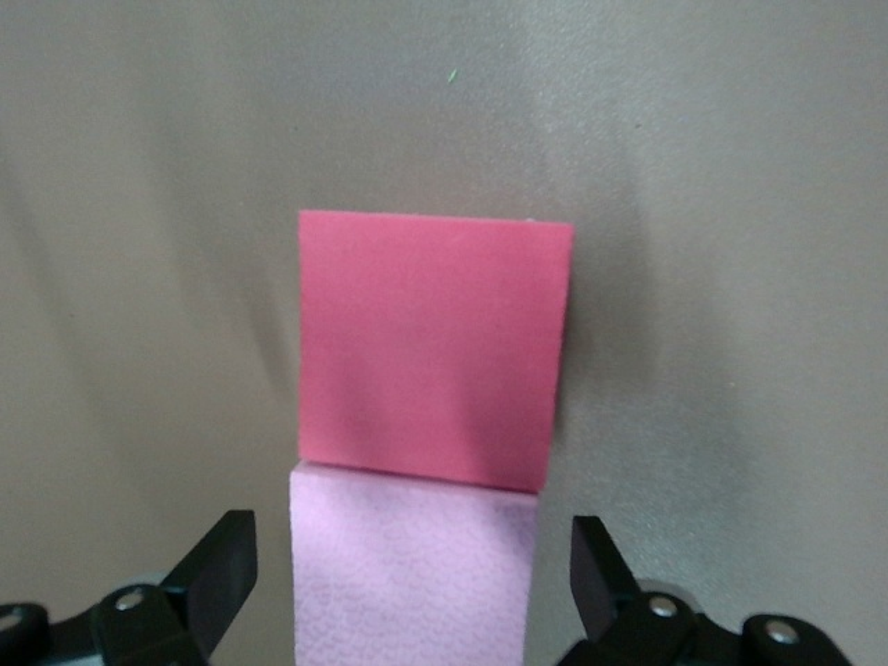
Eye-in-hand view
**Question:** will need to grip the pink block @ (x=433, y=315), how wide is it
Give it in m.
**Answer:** Around 0.057 m across.

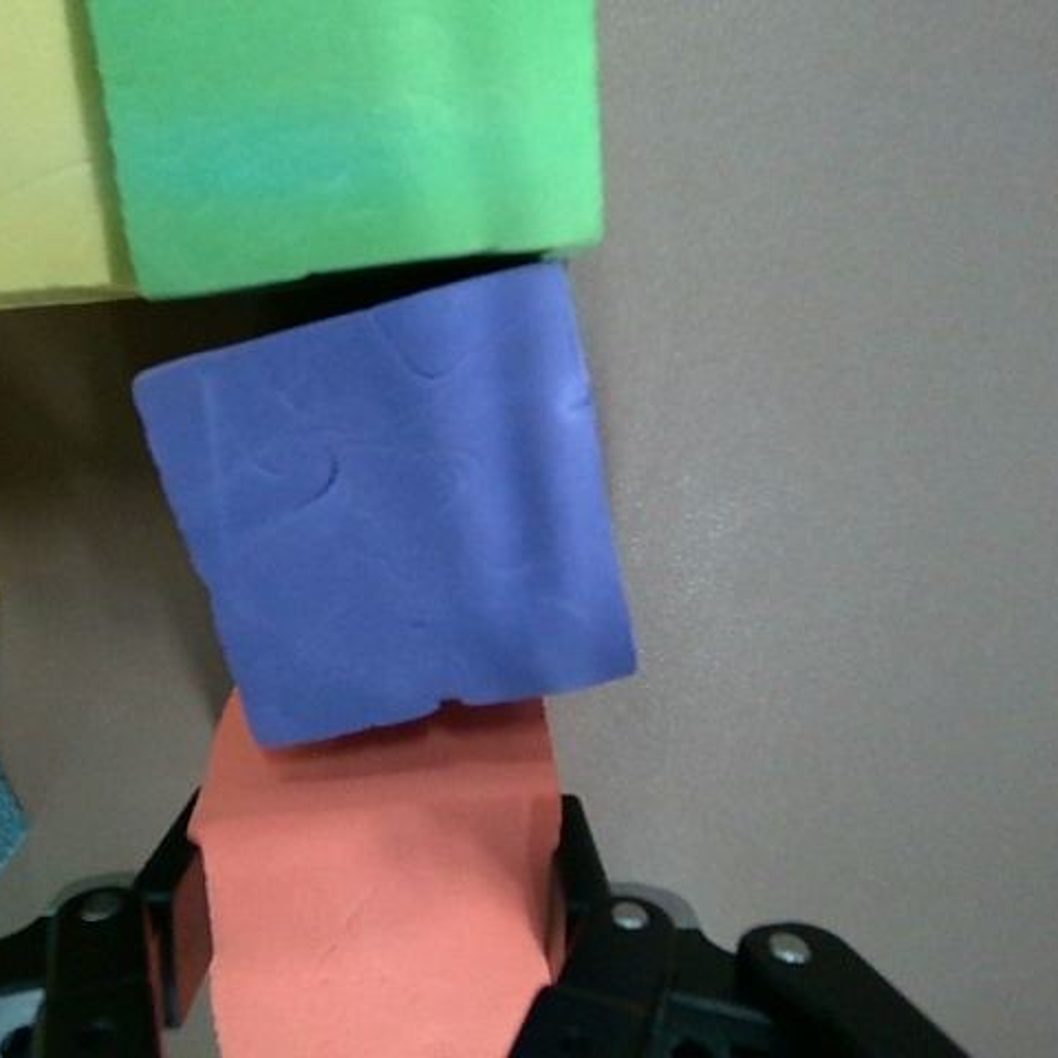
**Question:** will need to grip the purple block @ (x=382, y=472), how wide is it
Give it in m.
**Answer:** Around 0.059 m across.

